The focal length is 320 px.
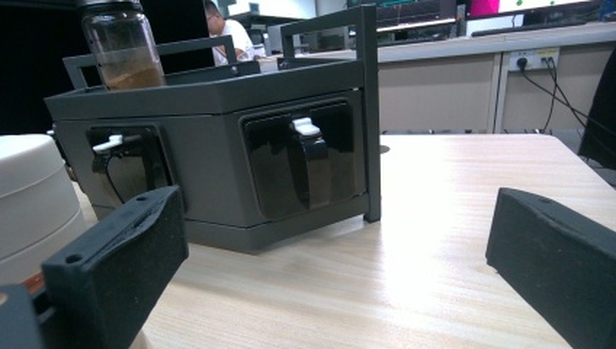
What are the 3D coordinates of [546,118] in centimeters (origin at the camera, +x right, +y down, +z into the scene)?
(124.3, -29.0, 162.8)

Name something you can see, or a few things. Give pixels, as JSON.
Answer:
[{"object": "person", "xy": [221, 28]}, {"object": "box", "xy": [218, 146]}]

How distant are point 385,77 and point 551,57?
2.600ft

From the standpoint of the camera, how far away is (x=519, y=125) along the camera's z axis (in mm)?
1678

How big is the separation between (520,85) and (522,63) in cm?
10.7

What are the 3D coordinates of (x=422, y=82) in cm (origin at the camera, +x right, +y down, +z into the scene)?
(63.5, -51.2, 174.9)

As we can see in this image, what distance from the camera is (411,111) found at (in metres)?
1.819

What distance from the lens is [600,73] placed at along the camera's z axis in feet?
4.912

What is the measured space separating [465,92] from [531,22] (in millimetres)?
746

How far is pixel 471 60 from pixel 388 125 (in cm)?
54.2

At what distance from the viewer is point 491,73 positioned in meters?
1.638

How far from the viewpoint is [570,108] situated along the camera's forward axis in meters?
1.555

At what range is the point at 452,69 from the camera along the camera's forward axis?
1.683m

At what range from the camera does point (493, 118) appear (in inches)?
66.64

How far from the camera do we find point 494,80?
1.635 m
